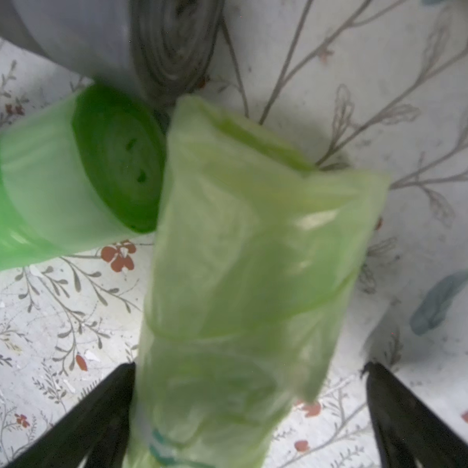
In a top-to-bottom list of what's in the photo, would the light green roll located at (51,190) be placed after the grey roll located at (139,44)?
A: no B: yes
B: yes
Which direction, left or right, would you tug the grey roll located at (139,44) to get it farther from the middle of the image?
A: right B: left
B: left
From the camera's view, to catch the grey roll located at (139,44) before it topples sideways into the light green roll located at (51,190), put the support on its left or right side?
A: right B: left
B: left
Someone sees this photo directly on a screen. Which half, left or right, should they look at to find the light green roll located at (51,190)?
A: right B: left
B: left
